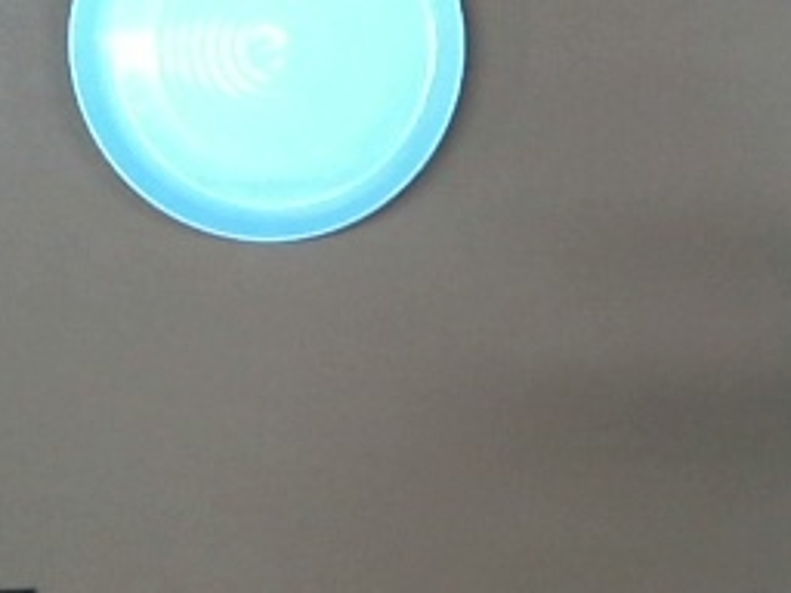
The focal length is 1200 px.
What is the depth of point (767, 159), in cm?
59.9
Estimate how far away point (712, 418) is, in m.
0.606
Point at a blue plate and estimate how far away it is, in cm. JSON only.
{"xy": [264, 20], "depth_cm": 57.4}
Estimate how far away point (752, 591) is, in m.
0.614
